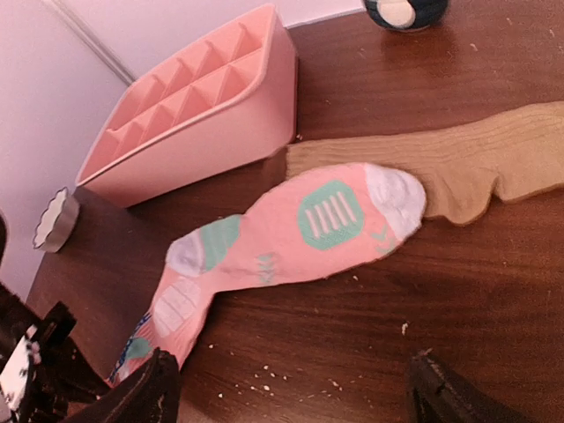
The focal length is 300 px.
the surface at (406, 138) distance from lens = 22.6cm
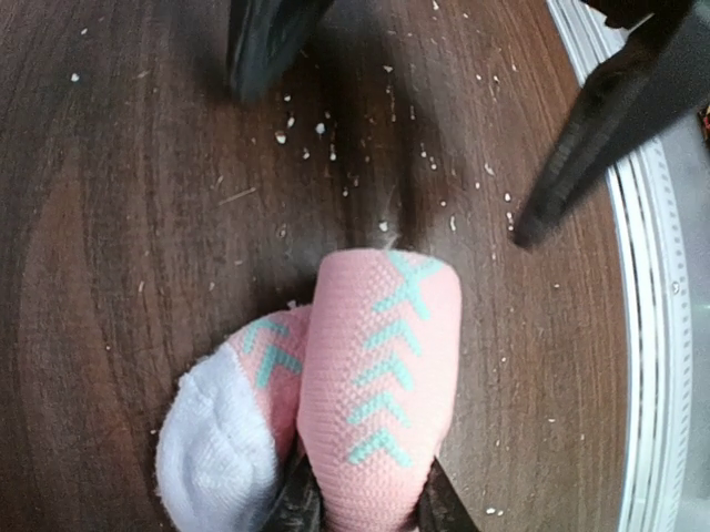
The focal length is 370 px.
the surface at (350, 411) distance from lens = 7.1cm
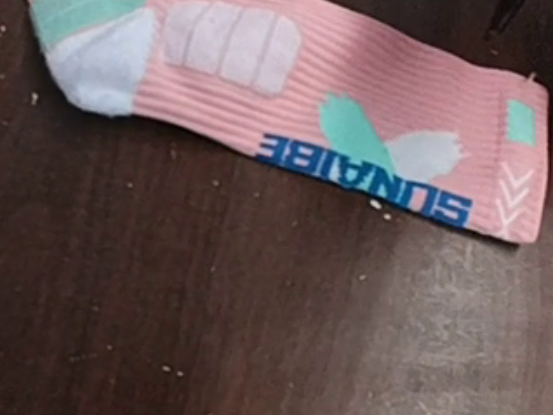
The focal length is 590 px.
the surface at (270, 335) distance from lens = 23.1cm
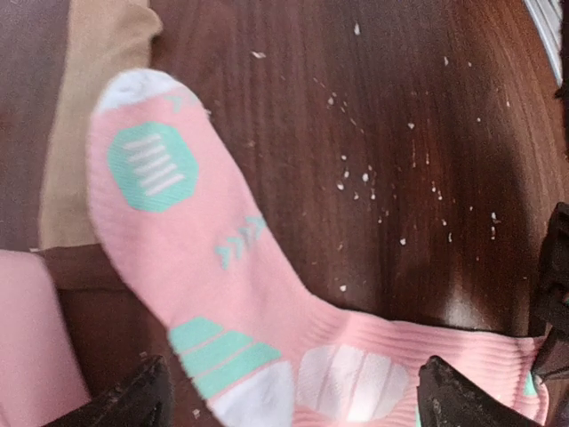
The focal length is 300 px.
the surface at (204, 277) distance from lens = 15.5cm
